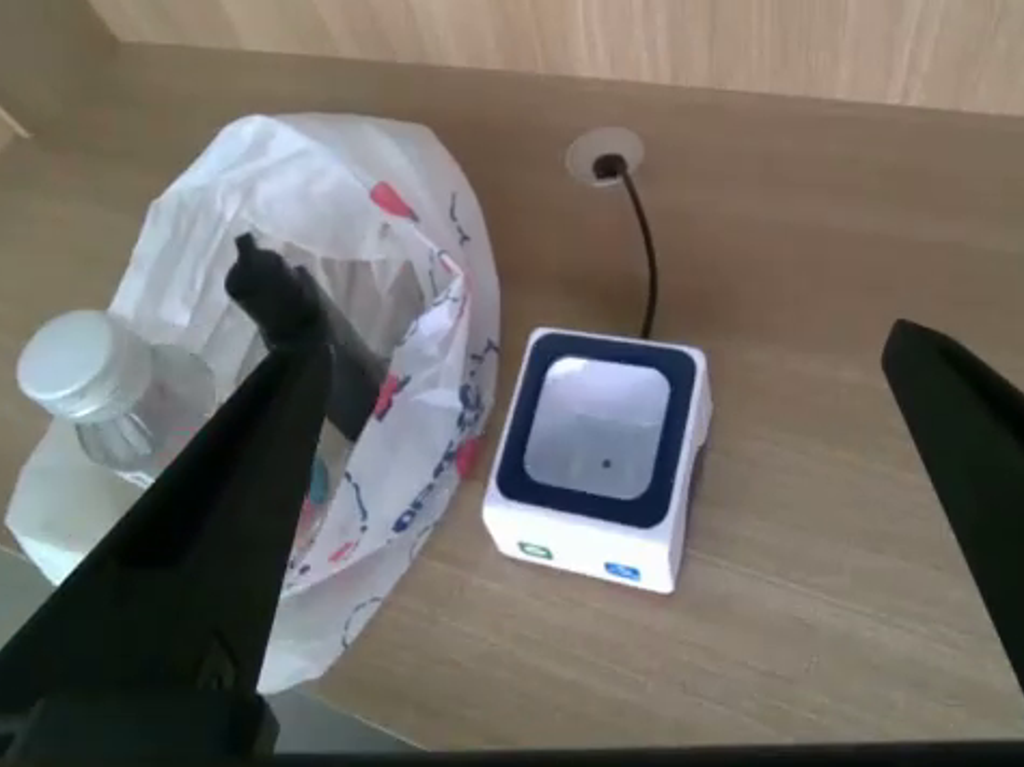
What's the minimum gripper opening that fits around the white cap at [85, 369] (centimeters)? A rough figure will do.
Roughly 5 cm.

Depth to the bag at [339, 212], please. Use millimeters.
That's 449 mm.

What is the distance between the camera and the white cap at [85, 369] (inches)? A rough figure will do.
Roughly 10 in from the viewpoint.

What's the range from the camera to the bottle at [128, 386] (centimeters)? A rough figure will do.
Estimated at 27 cm.

